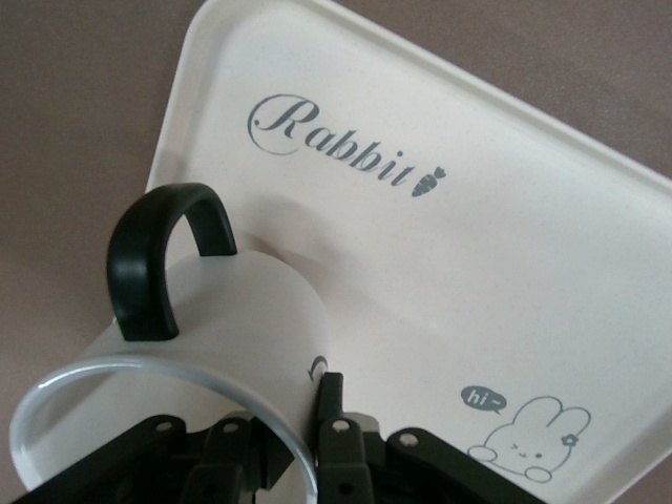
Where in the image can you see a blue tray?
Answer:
Can't see any blue tray.
What's the length of the vector from point (205,290) to point (650,35)? I need it in centimetres.
Answer:
19.0 centimetres.
